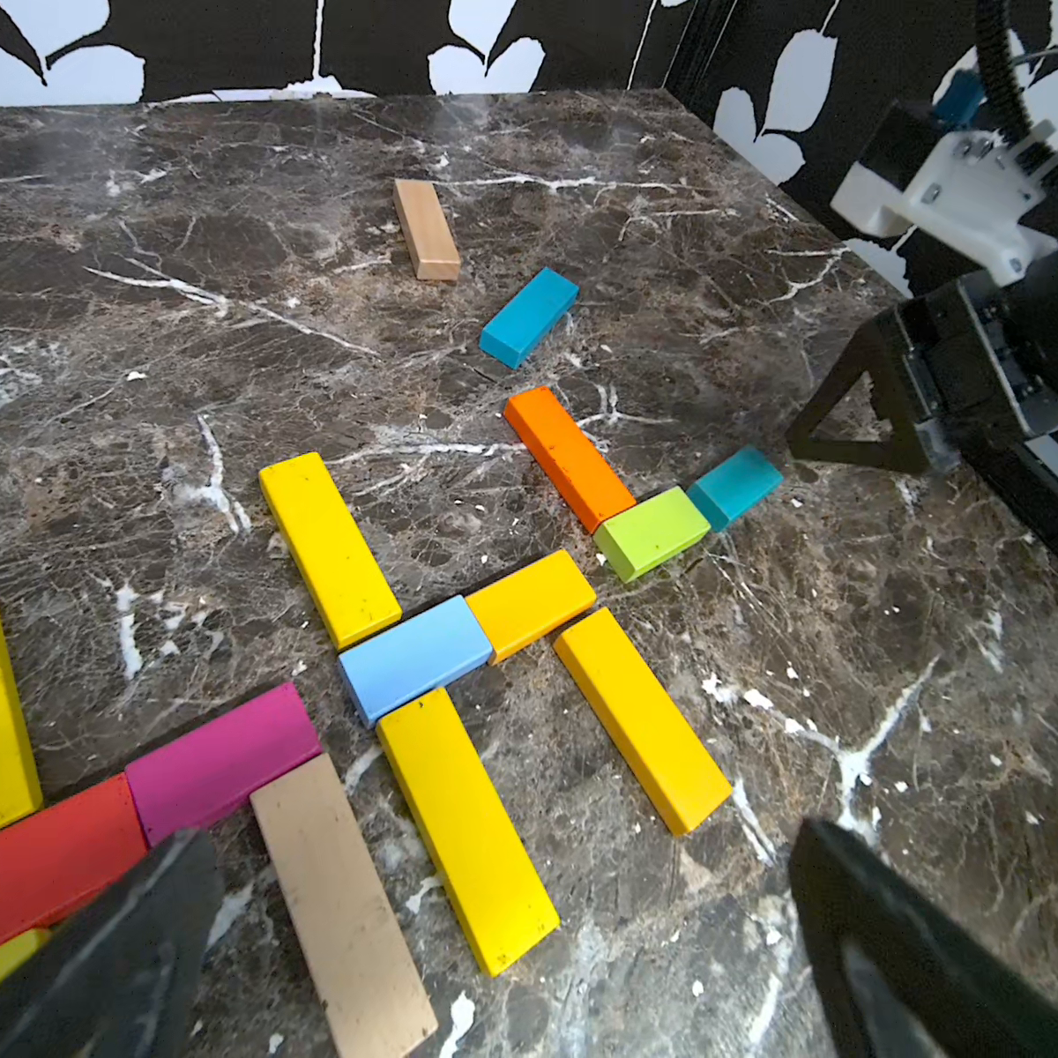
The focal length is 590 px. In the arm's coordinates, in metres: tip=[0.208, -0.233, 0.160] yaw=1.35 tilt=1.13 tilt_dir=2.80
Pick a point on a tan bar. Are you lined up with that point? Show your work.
Tan bar: pixel (343, 905)
Going straight down, the gripper lands at: (399, 923)
Error right in the image ≈ -0.019 m
Error up in the image ≈ 0.004 m
Image right, in the arm's axes = (cos(yaw), sin(yaw)) = (cos(1.35), sin(1.35)) = (0.219, 0.976)
Image up, in the arm's axes = (-sin(yaw), cos(yaw)) = (-0.976, 0.219)
Move = error right × image right + error up × image up = -0.019 × (0.219, 0.976) + 0.004 × (-0.976, 0.219) = (-0.008, -0.018) m
Target = tip + move = (0.208, -0.233) + (-0.008, -0.018) = (0.200, -0.251) m
Length of the move = √((-0.008)² + (-0.018)²) = 0.01970 m
Lined up (within 0.02 m)? 0.01970 < 0.02, so yes
